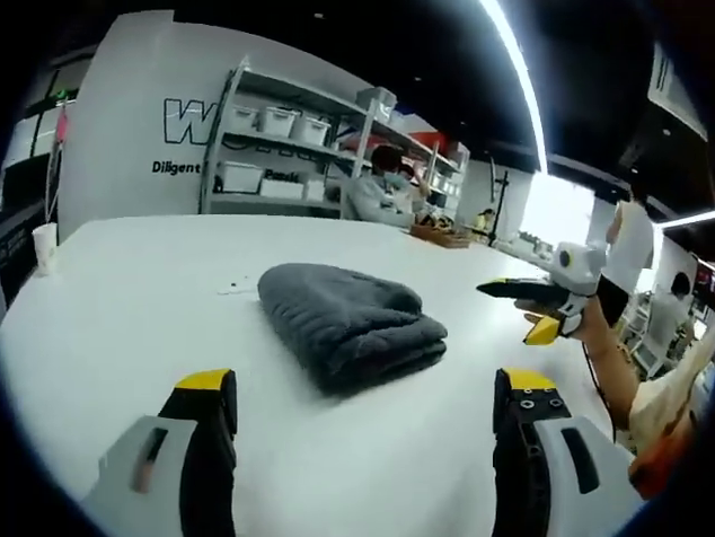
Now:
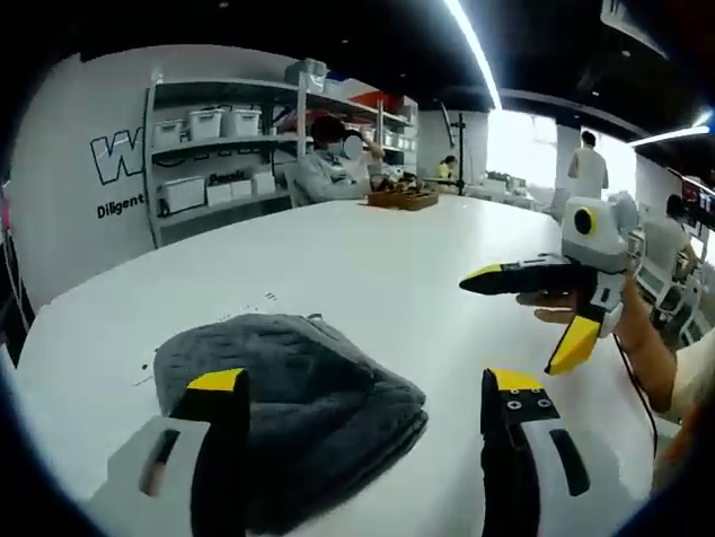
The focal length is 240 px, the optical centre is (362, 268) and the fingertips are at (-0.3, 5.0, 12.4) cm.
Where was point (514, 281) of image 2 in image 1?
[513, 290]
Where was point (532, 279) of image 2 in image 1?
[525, 291]
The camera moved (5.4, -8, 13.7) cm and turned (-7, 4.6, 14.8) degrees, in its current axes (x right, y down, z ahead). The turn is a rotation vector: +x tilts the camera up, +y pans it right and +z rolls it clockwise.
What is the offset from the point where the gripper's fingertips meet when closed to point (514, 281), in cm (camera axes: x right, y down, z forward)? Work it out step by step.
In image 1: (513, 290)
Lens distortion: too large to triangulate
Depth ~ 20.5 cm
Right of the camera ~ 15.3 cm
Down from the camera ~ 1.3 cm
From the fingertips = (right, down, depth) - fingertips = (15.3, 1.3, 20.5) - (-0.3, 5.0, 12.4) = (15.6, -3.7, 8.1) cm
Would closing now pinch that exact spot? no
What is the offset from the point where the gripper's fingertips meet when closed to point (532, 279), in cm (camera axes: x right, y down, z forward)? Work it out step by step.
In image 1: (525, 291)
Lens distortion: too large to triangulate
Depth ~ 19.2 cm
Right of the camera ~ 16.8 cm
Down from the camera ~ 1.1 cm
From the fingertips = (right, down, depth) - fingertips = (16.8, 1.1, 19.2) - (-0.3, 5.0, 12.4) = (17.1, -3.9, 6.8) cm
Would closing now pinch that exact spot? no
